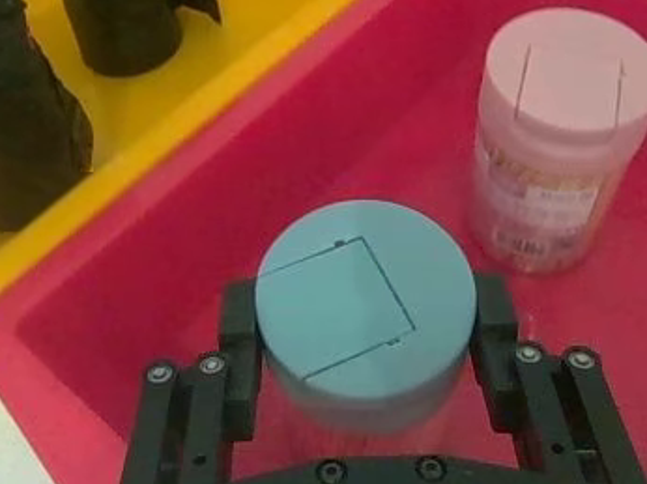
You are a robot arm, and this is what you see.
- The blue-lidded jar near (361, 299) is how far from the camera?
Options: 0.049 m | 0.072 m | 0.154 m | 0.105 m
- 0.154 m
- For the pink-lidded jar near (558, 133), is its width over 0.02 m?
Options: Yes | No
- Yes
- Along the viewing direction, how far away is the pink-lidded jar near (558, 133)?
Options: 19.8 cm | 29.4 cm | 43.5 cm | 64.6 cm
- 19.8 cm
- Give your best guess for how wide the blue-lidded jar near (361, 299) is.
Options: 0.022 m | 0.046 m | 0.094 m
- 0.046 m
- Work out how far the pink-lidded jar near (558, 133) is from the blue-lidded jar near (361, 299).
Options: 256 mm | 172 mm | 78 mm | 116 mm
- 78 mm
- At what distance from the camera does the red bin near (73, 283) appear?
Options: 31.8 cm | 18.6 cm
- 18.6 cm
